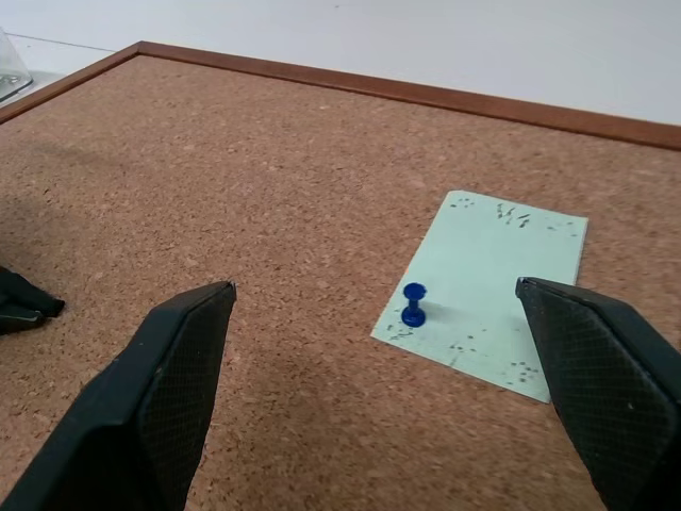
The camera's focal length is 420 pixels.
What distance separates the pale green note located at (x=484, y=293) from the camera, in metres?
0.133 m.
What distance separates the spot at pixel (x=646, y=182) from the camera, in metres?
0.161 m.
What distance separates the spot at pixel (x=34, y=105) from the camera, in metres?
0.275 m.
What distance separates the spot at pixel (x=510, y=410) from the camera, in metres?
0.107 m.
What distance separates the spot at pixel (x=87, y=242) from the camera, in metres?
0.172 m.
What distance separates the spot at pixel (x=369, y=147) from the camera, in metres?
0.197 m.
